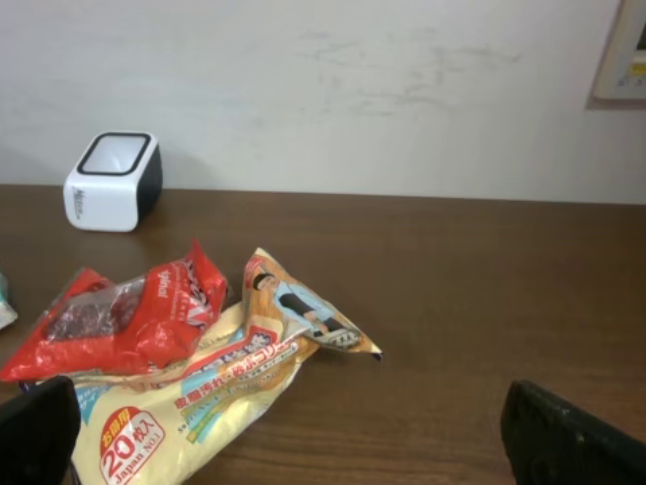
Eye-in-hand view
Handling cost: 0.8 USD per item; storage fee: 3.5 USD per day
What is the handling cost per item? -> The handling cost is 0.8 USD per item.
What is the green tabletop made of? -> It's brown, and looks like wood.
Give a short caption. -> Packets on a dark wooden table
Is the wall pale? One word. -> Yes
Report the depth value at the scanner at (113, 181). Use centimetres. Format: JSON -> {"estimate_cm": 47.9}
